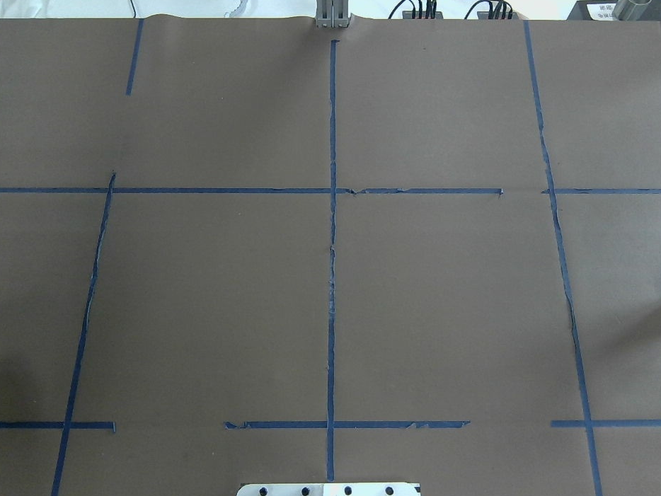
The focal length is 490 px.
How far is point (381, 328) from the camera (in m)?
0.81
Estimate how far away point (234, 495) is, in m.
0.71
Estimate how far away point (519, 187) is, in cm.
90.3
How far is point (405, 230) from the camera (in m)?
0.87
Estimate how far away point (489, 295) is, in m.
0.83
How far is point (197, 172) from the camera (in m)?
0.91
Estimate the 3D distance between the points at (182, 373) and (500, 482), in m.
0.51
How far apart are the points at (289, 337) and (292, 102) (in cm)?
46.0
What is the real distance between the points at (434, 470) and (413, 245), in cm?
35.9
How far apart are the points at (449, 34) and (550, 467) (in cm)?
83.0
